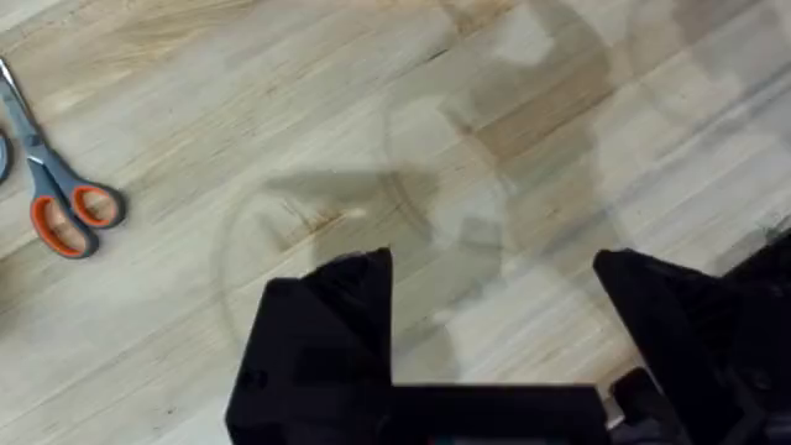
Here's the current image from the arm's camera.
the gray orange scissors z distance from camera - 17.0 in
